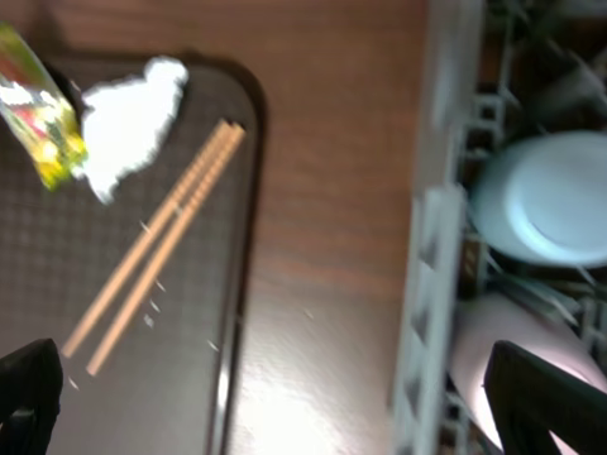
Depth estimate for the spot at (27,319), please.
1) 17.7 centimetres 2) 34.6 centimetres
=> 2
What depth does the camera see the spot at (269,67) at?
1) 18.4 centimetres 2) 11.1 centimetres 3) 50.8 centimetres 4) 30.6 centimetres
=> 4
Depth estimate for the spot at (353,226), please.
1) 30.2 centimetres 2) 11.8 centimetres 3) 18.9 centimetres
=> 1
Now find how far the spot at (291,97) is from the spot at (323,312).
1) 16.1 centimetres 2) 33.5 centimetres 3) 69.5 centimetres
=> 1
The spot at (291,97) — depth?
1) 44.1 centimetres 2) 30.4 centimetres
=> 2
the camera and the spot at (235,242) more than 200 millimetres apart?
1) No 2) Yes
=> 2
